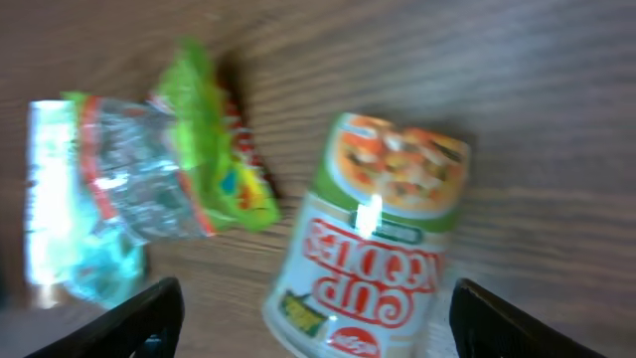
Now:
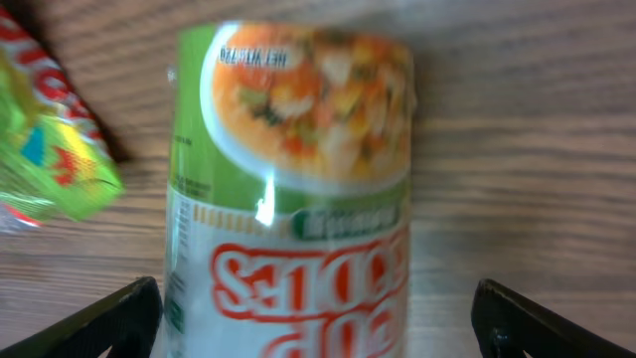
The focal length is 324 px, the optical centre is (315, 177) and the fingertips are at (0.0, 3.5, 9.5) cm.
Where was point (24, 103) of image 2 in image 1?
[228, 154]
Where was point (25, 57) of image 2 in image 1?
[232, 125]
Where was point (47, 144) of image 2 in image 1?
[236, 181]
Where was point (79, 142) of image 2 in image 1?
[254, 182]
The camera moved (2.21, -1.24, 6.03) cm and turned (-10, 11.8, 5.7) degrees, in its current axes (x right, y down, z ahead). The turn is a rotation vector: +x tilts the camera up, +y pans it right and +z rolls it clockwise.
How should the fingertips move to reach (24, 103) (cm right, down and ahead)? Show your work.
In image 1: (228, 154)
Lens distortion: small
Without the rotation = (228, 154) rotated by (10, -11.8, -5.7) degrees = (142, 105)
Disparity in x = 142 - 24 = 118 px
Pixels from centre = 142 - 315 = -173 px
Depth = (focal length × move right - pixels from centre × move ahead) / disparity = (324 × 2.21 - (-173) × 6.03) / 118 = (716.04 - (-1043.19)) / 118 = 1759.23 / 118 = 14.9 cm
Right of the camera ≈ -13.6 cm
Down from the camera ≈ -3.4 cm
Offset = (right, down, depth) - fingertips = (-13.6, -3.4, 14.9) - (0.0, 3.5, 9.5) = (-13.6, -6.9, 5.4) cm
If I closed now, would that point be between the fingertips? no
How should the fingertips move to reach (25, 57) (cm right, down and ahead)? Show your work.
In image 1: (232, 125)
Lens distortion: small
Without the rotation = (232, 125) rotated by (10, -11.8, -5.7) degrees = (141, 71)
Disparity in x = 141 - 25 = 116 px
Pixels from centre = 141 - 315 = -174 px
Depth = (focal length × move right - pixels from centre × move ahead) / disparity = (324 × 2.21 - (-174) × 6.03) / 116 = (716.04 - (-1049.22)) / 116 = 1765.26 / 116 = 15.2 cm
Right of the camera ≈ -13.8 cm
Down from the camera ≈ -5.8 cm
Offset = (right, down, depth) - fingertips = (-13.8, -5.8, 15.2) - (0.0, 3.5, 9.5) = (-13.8, -9.3, 5.7) cm
If I closed now, would that point be between the fingertips? no
